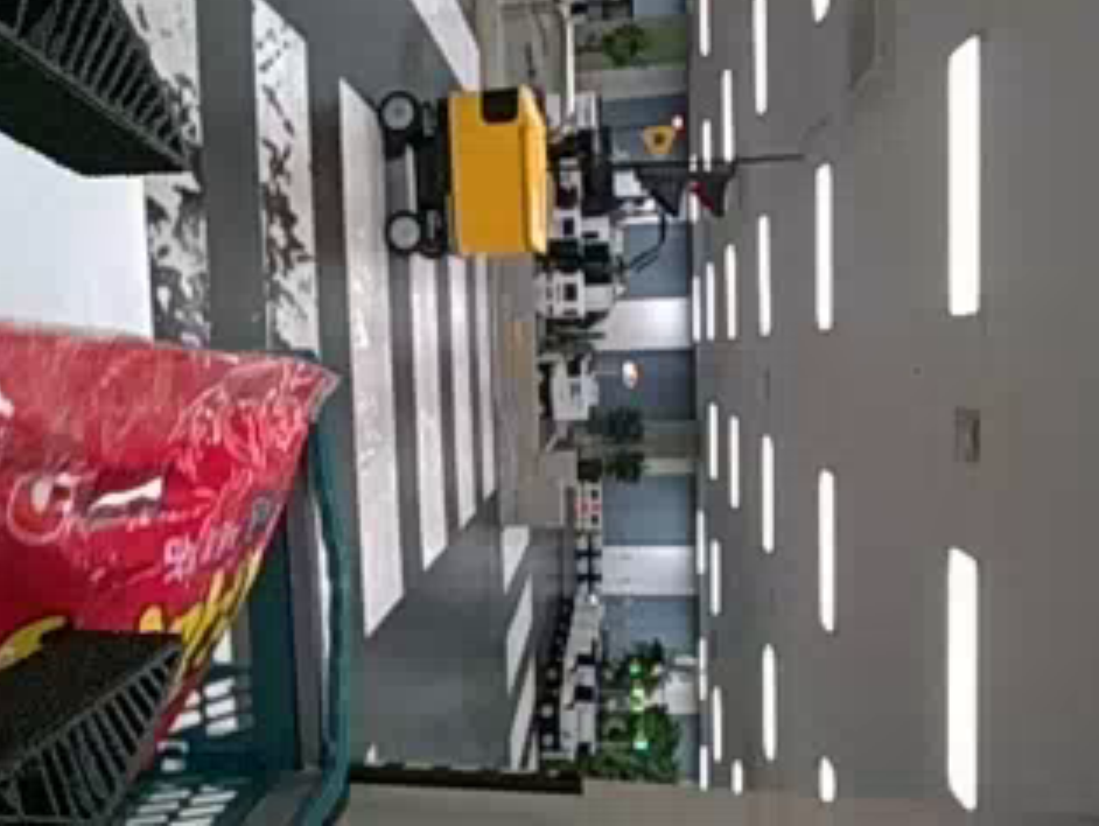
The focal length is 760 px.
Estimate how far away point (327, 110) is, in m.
2.808
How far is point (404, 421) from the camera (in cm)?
373.6
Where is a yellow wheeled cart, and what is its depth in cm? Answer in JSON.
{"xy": [498, 180], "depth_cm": 341.0}
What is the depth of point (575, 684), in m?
9.273
